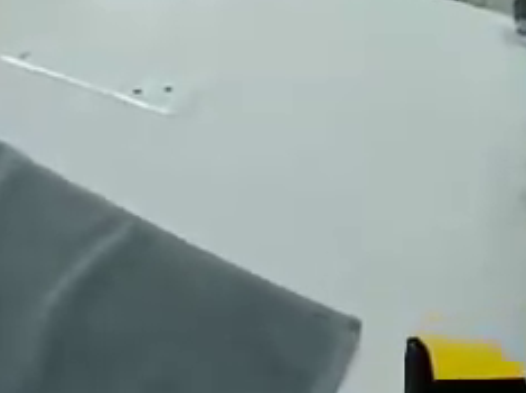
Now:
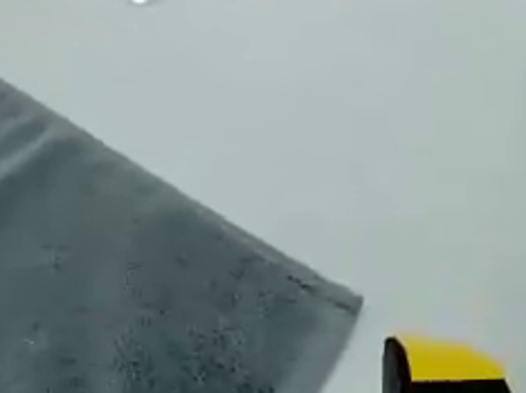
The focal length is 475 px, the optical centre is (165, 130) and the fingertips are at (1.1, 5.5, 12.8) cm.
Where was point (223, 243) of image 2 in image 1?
[255, 291]
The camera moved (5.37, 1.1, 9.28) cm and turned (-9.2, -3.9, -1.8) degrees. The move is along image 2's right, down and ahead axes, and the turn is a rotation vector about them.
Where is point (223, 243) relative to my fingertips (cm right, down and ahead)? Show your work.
Match in image 1: (255, 291)
Lens distortion: too large to triangulate
Estimated depth ≈ 20.3 cm
Right of the camera ≈ 2.6 cm
Down from the camera ≈ 5.0 cm
Offset = (right, down, depth) − fingertips = (2.6, 5.0, 20.3) − (1.1, 5.5, 12.8) = (1.5, -0.5, 7.5) cm
Between the fingers? no
